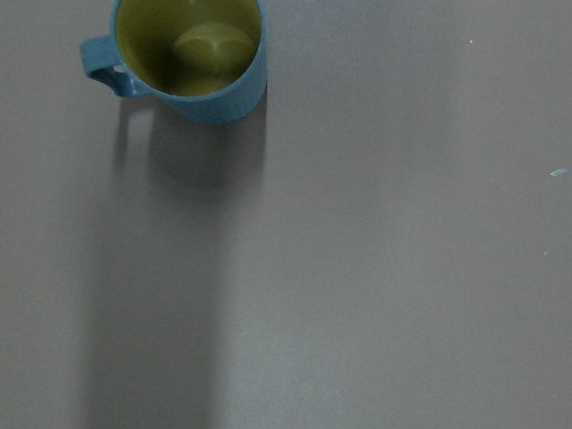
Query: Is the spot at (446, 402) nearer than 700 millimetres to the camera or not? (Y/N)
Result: Y.
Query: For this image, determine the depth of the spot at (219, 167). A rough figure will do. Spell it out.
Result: Three hundred seventy millimetres.
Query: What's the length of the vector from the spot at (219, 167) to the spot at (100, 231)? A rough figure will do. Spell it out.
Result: Ninety-six millimetres.
